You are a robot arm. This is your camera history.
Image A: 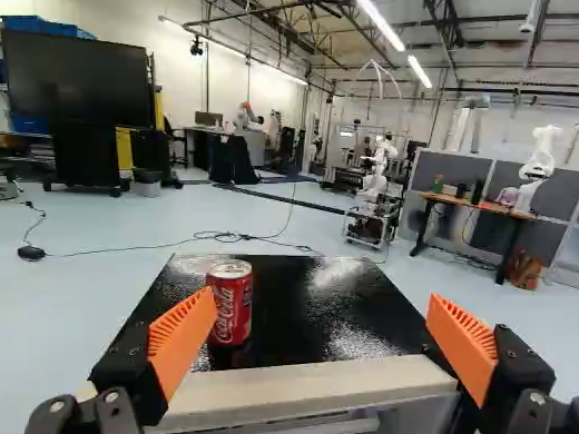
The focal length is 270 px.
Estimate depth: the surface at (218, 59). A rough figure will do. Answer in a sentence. The image puts the surface at (218, 59) at a depth of 7.0 m.
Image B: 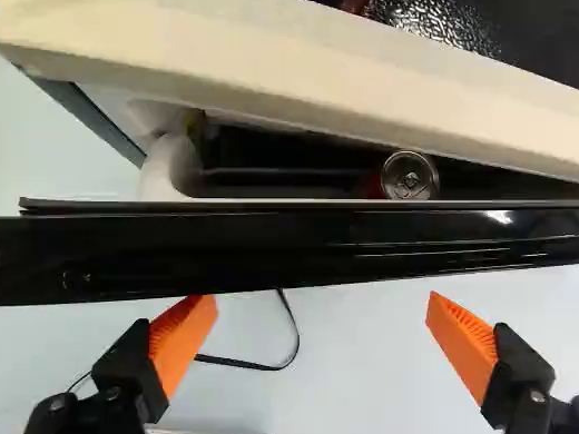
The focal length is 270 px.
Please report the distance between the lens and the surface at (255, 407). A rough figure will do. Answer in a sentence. The surface at (255, 407) lies at roughly 0.8 m from the camera.
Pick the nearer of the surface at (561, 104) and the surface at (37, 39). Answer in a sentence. Between the surface at (561, 104) and the surface at (37, 39), the one closer to the camera is the surface at (37, 39).
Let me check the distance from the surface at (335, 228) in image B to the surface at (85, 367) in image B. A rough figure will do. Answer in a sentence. The surface at (335, 228) in image B and the surface at (85, 367) in image B are 0.9 m apart.
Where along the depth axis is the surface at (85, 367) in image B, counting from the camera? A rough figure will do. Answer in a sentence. From the lens, the surface at (85, 367) in image B is about 0.7 m away.
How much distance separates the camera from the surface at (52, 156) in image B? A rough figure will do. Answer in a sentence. The distance from the camera to the surface at (52, 156) in image B is 0.8 m.
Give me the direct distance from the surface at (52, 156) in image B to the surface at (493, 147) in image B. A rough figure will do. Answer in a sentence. As the crow flies, the surface at (52, 156) in image B to the surface at (493, 147) in image B is 1.1 m.
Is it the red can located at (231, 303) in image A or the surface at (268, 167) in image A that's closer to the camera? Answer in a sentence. Between the red can located at (231, 303) in image A and the surface at (268, 167) in image A, the one that comes first in depth is the red can located at (231, 303) in image A.
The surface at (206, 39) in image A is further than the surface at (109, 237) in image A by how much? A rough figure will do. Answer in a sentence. From the viewpoint, the surface at (206, 39) in image A is farther than the surface at (109, 237) in image A by approximately 3.8 m.
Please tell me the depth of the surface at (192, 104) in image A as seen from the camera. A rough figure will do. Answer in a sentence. The camera is separated from the surface at (192, 104) in image A by 7.0 m.
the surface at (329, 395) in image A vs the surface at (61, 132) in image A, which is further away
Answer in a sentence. Comparing how far the surface at (329, 395) in image A and the surface at (61, 132) in image A are from the camera, the farther is the surface at (61, 132) in image A.
